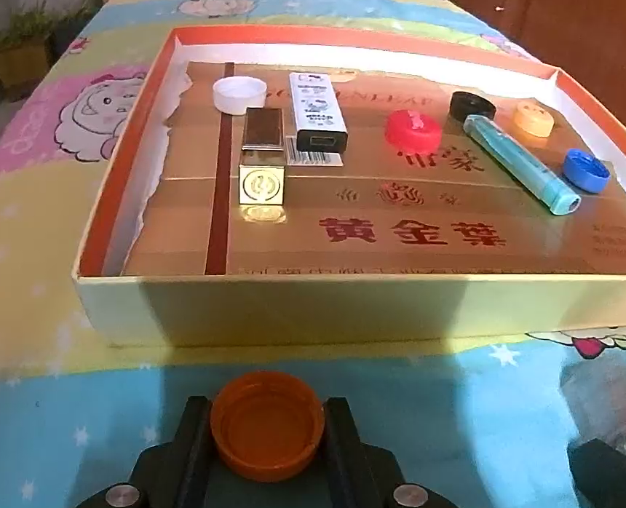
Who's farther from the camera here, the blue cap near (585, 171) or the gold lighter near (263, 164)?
The blue cap
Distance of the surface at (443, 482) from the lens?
11.4 centimeters
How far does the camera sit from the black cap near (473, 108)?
25.9 centimeters
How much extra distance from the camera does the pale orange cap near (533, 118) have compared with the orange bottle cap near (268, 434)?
15.8 centimeters
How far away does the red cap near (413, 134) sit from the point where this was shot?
22.3 centimeters
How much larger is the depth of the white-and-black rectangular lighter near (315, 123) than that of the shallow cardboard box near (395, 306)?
8.8 centimeters
